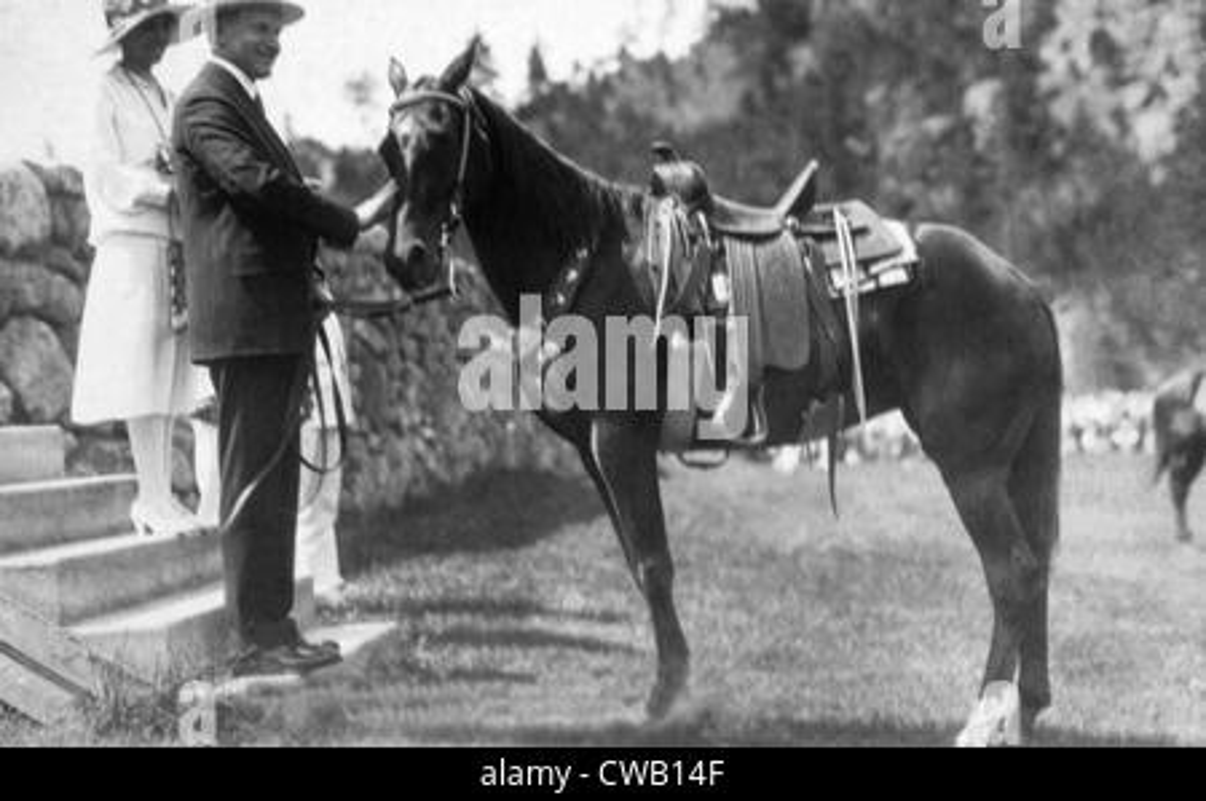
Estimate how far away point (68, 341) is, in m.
7.42
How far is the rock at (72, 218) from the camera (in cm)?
751.2
